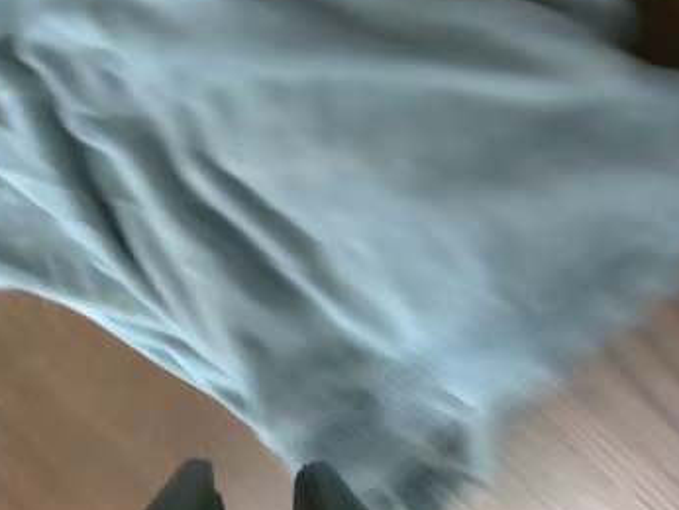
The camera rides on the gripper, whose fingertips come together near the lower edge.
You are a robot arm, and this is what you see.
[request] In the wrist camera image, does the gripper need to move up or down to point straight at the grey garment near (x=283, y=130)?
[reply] up
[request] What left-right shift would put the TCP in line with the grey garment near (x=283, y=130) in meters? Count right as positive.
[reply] 0.008
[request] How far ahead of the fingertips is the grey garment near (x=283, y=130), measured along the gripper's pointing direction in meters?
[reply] 0.108
